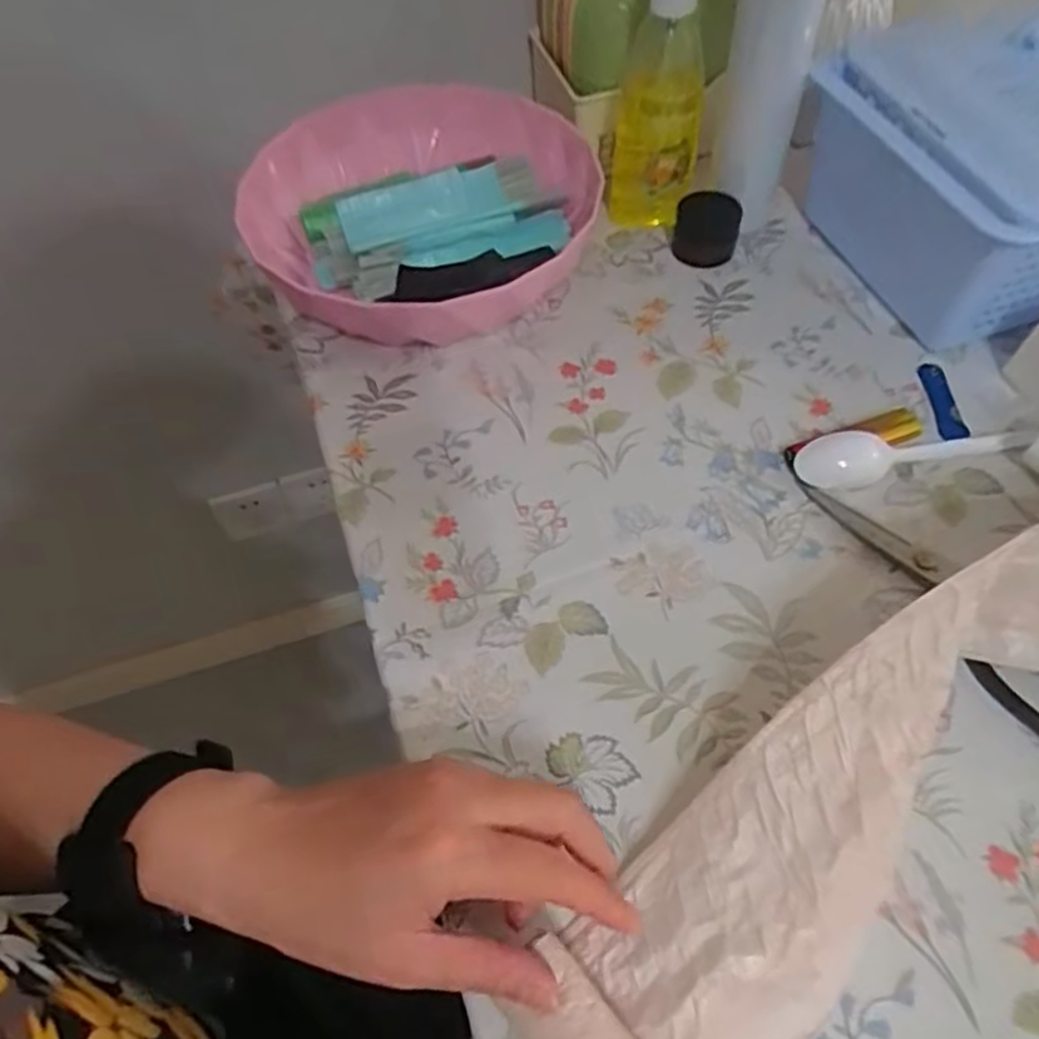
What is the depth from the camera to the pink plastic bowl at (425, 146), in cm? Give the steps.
Edge pixels: (234, 210), (600, 210)
Actual size parallel to the image plane ~ 25.0 cm
Size in the image = 600 - 234 = 366 px
Focal length ~ 760 px
Depth = focal length * actual size / size in the image = 760 * 25.0 / 366 = 51.9 cm
